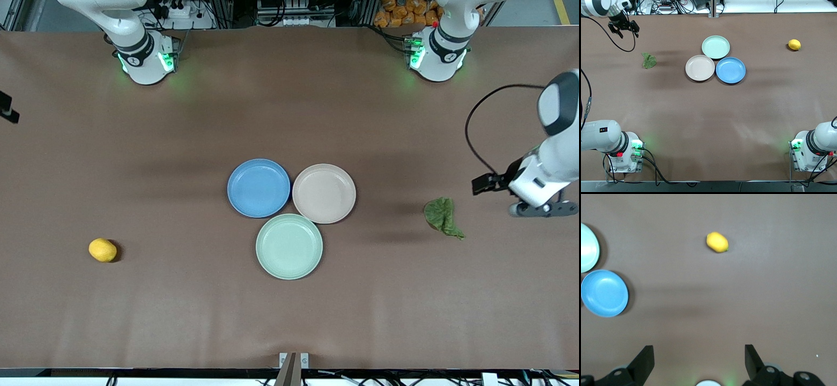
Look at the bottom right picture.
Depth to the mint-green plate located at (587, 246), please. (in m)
It's about 0.621 m away.

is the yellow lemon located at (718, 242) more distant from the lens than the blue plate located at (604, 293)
No

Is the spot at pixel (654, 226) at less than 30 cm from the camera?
No

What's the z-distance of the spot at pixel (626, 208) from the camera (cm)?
That's 59.6 cm.

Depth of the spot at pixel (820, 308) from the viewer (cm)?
About 63.0 cm.

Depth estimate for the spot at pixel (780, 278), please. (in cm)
The depth is 61.6 cm.

